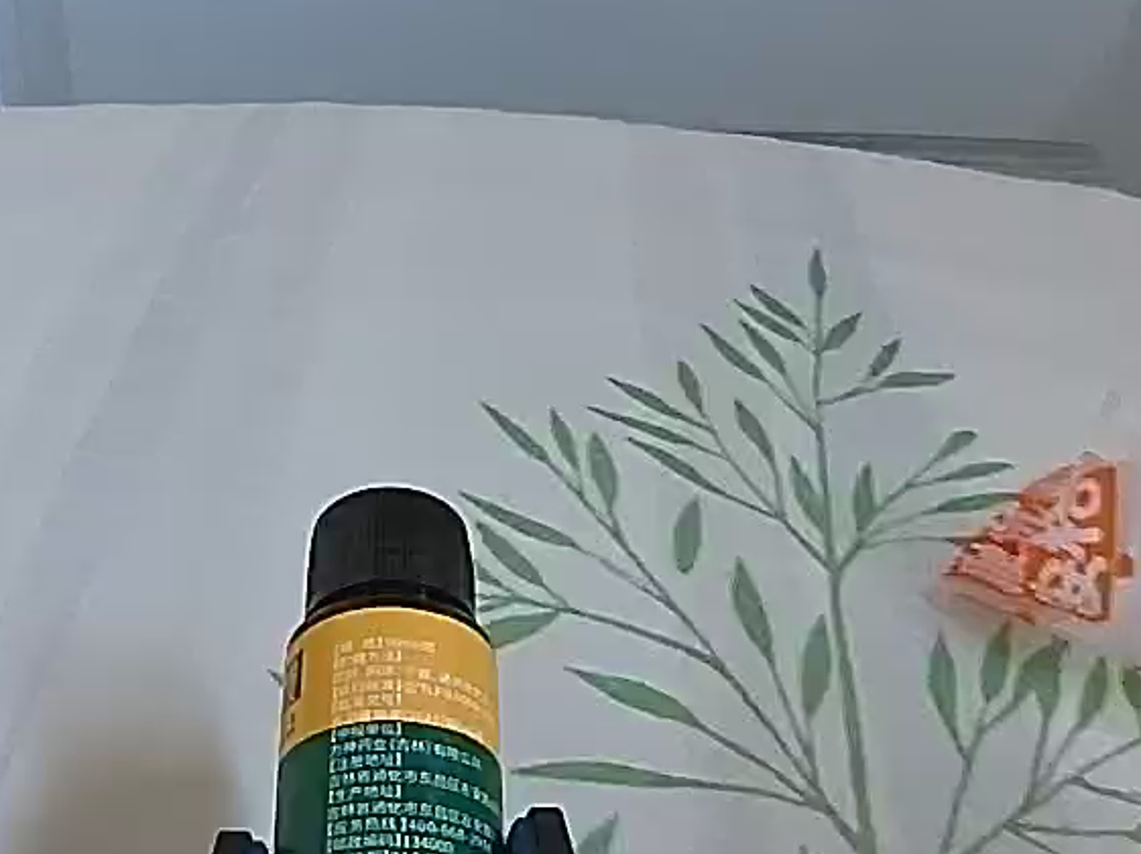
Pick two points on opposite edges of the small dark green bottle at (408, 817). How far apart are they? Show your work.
Physical span: about 2.1 cm
Endpoints: (275, 817), (503, 817)
Apparent span = 503 - 275 = 228 px
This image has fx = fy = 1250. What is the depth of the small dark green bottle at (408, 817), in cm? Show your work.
Depth = focal length * physical span / apparent span = 1250 * 2.1 / 228 = 11.5 cm
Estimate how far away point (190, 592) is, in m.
0.202
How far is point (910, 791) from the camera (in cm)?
17.2
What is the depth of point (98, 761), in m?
0.176
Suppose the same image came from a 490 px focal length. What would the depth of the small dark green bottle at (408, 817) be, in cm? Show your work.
Depth = focal length * physical span / apparent span = 490 * 2.1 / 228 = 4.5 cm
